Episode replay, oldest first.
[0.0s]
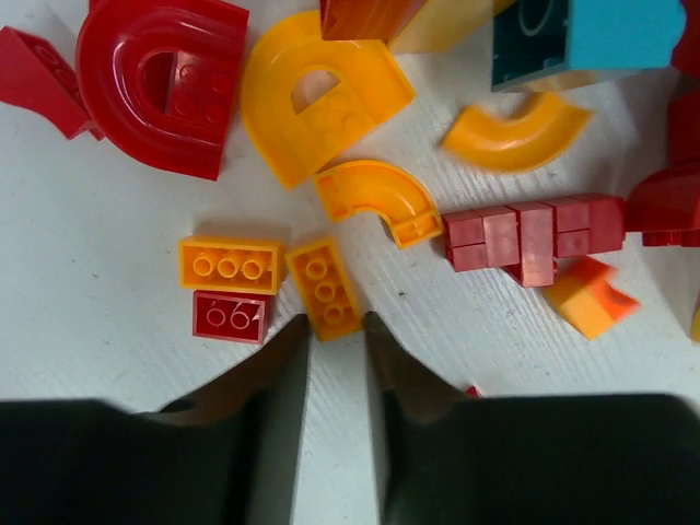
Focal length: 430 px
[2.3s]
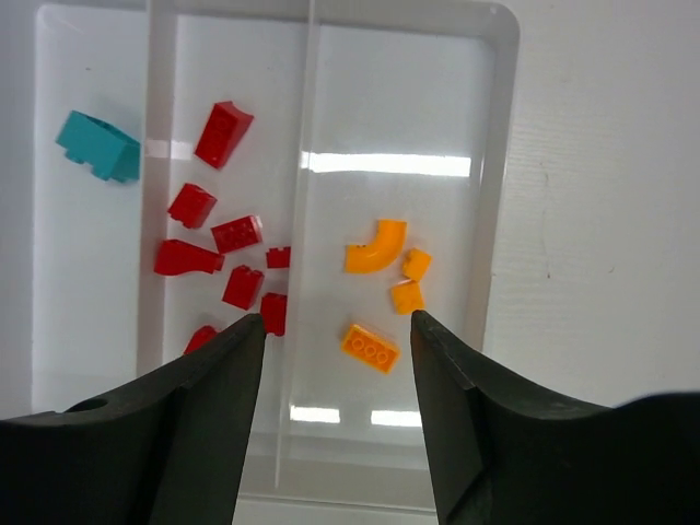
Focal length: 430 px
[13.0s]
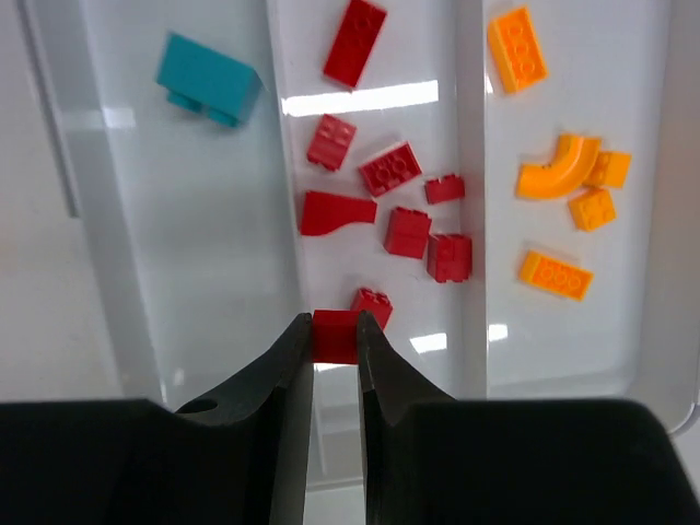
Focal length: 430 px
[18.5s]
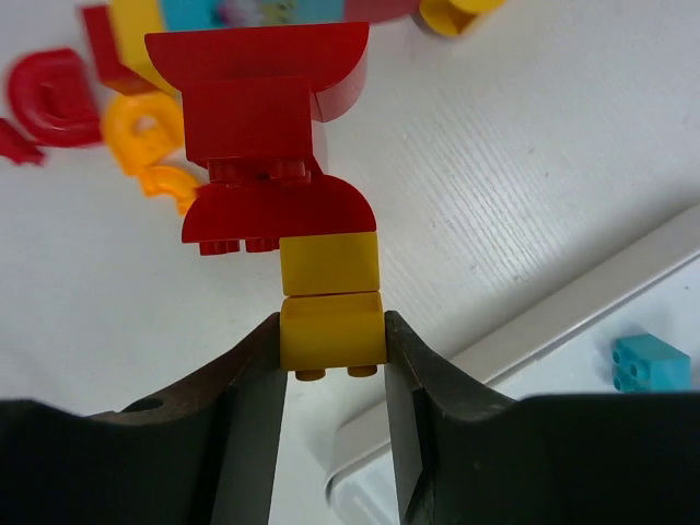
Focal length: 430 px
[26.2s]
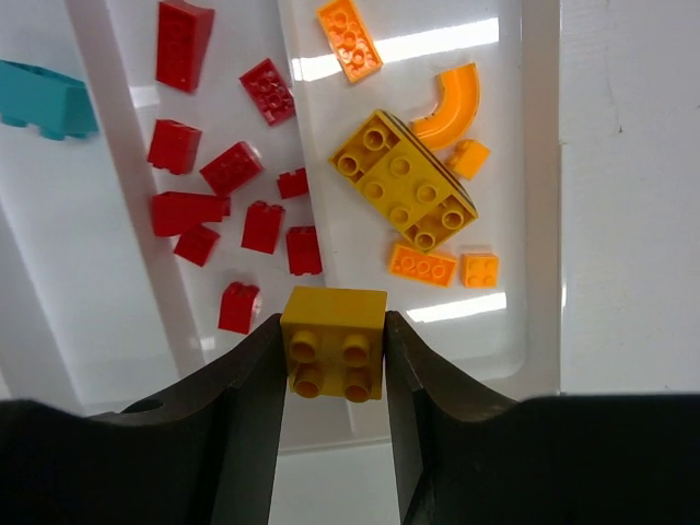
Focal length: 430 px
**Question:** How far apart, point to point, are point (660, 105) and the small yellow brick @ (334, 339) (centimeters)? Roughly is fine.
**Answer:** 19

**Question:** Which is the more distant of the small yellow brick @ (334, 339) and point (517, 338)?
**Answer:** point (517, 338)

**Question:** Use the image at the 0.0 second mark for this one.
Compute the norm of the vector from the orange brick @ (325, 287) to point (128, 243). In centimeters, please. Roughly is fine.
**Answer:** 7

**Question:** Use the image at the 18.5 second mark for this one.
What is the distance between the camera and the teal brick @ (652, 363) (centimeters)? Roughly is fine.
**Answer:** 21

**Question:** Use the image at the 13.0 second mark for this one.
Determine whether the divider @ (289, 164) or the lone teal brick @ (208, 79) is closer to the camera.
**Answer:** lone teal brick

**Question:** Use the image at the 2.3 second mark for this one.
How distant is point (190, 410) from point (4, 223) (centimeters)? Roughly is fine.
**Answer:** 23

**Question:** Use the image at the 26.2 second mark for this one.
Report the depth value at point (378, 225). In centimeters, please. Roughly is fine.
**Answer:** 22

